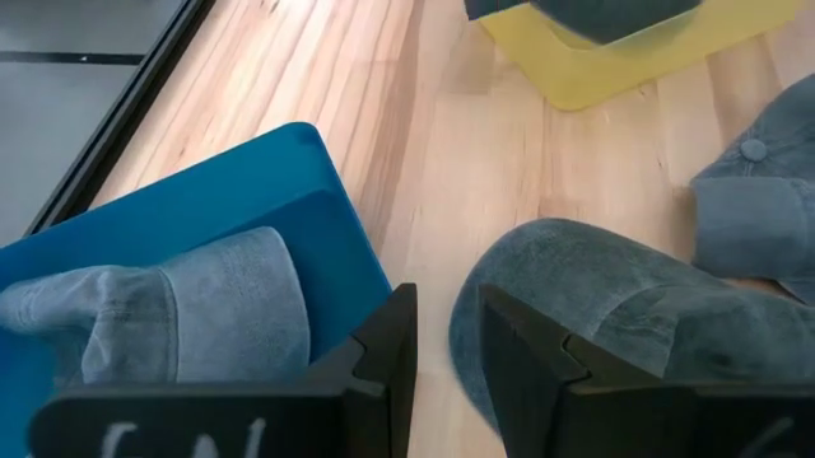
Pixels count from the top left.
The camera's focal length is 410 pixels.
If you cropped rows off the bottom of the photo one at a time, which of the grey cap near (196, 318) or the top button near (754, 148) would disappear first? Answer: the grey cap
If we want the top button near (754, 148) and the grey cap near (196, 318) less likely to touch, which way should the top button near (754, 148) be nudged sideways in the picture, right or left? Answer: right
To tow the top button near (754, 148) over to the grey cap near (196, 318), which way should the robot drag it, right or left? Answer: left
